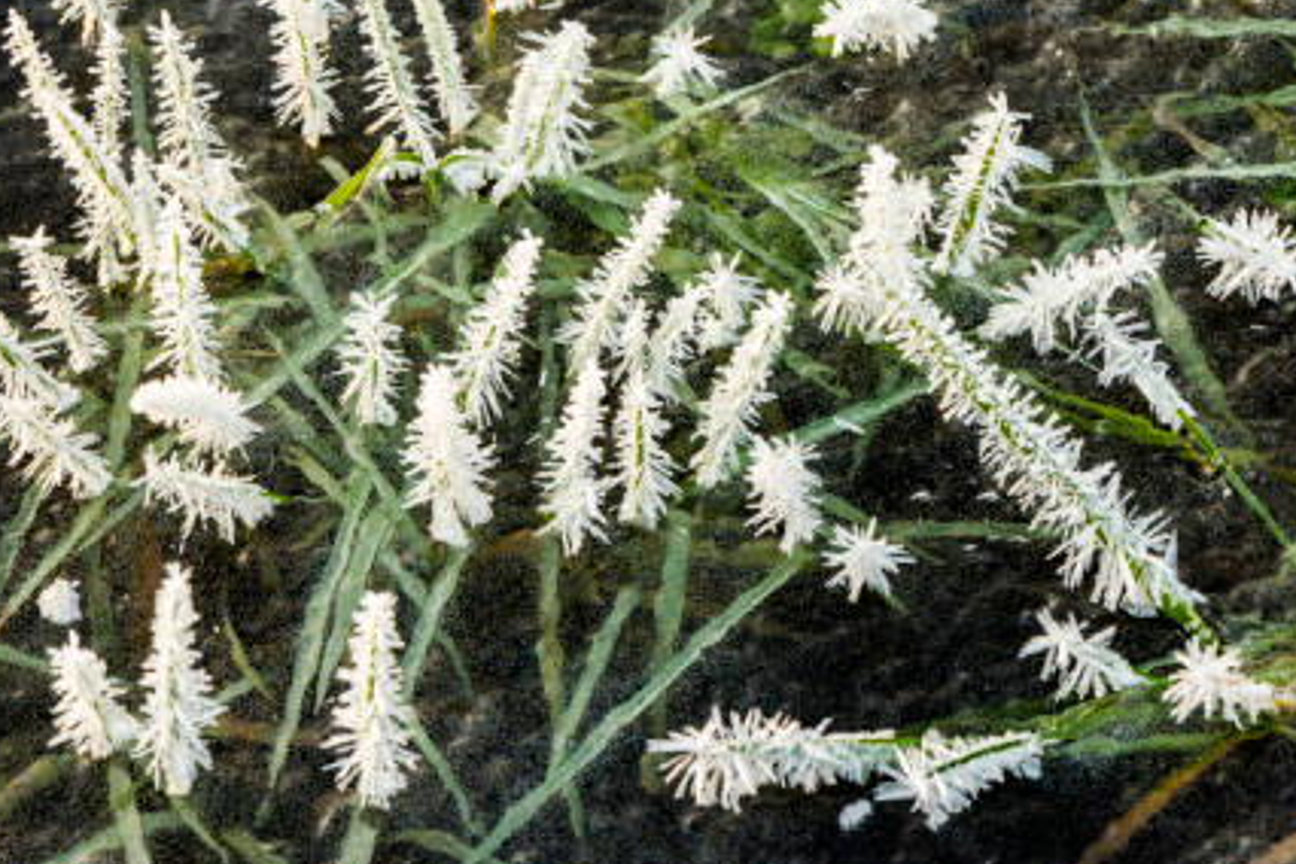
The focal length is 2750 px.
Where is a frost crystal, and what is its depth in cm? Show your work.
Pixel: (1002, 412)
Edges: (856, 235), (1178, 619)
Size in pixels = sqrt((1178 - 856)^2 + (619 - 235)^2) = 501 px
Real size ≈ 7.5 cm
Depth = focal length * real size / size in pixels = 2750 * 7.5 / 501 = 41.2 cm
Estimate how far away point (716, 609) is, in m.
0.432
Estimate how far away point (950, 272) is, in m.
0.453
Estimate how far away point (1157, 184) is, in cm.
46.6
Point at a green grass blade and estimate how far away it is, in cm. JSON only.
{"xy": [625, 716], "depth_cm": 42.4}
